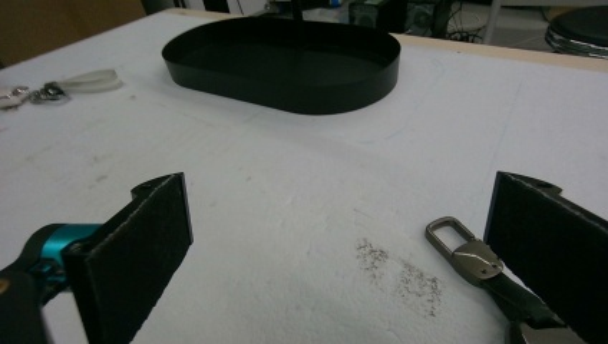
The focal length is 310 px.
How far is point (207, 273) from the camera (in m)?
0.180
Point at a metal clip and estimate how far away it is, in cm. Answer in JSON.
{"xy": [475, 261], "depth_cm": 16.0}
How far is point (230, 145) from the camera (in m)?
0.269
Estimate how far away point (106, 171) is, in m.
0.262
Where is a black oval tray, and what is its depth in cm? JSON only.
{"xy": [303, 68], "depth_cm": 36.5}
